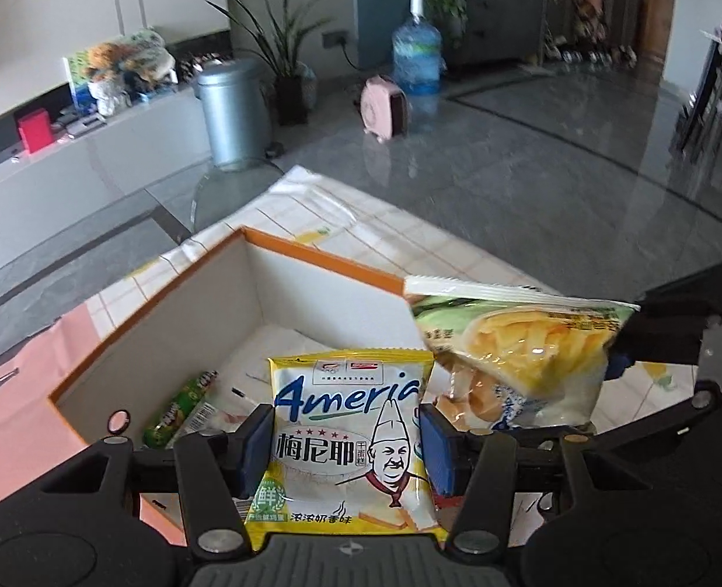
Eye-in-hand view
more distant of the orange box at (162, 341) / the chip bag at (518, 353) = The orange box
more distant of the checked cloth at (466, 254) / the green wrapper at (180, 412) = The checked cloth
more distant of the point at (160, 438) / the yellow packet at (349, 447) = The point at (160, 438)
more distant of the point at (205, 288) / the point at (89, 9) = The point at (89, 9)
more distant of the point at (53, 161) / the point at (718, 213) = The point at (718, 213)
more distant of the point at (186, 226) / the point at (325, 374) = The point at (186, 226)
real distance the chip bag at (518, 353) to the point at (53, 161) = 64.7 in
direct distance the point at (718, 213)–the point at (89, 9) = 107.3 in
